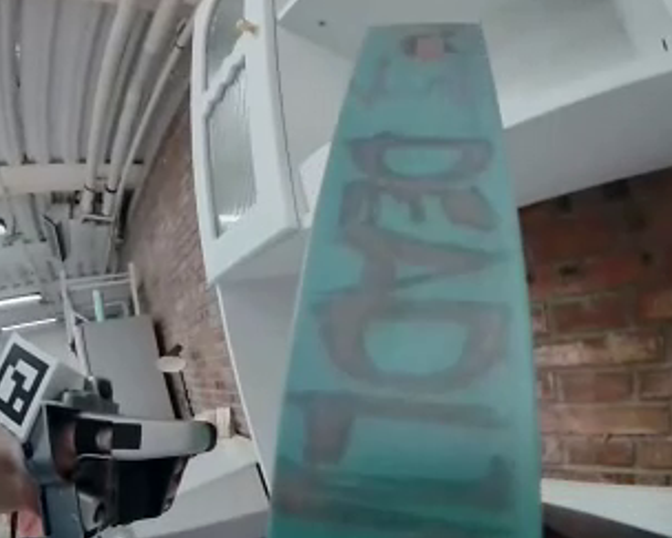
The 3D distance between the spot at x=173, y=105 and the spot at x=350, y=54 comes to 189.3 cm.
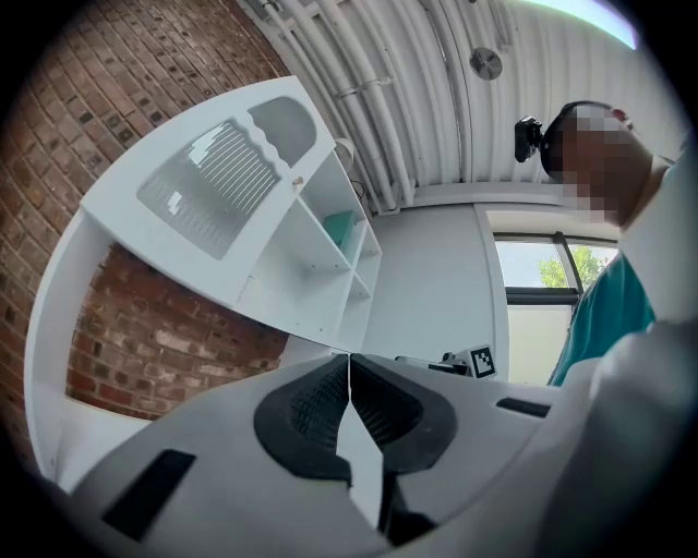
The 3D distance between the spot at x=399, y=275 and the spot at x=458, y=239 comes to 60.1 cm.
